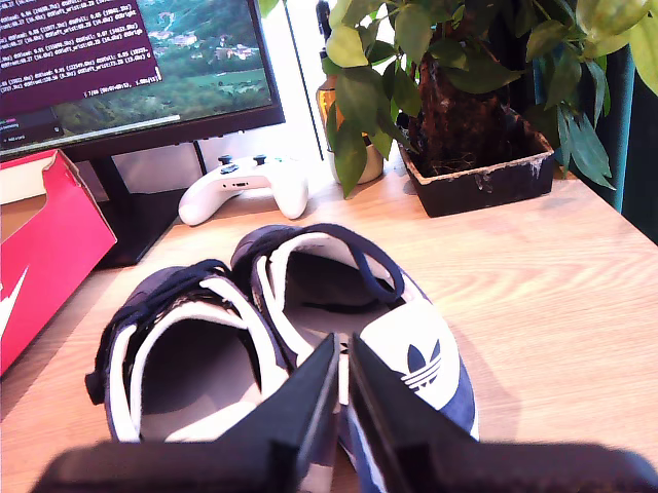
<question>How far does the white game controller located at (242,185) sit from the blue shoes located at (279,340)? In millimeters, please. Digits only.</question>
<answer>329</answer>
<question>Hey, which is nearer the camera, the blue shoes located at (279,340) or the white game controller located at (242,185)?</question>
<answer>blue shoes</answer>
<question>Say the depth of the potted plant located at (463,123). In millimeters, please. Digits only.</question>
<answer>475</answer>
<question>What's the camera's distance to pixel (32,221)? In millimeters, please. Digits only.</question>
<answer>404</answer>
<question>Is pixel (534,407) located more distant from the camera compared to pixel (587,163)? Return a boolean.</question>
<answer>false</answer>
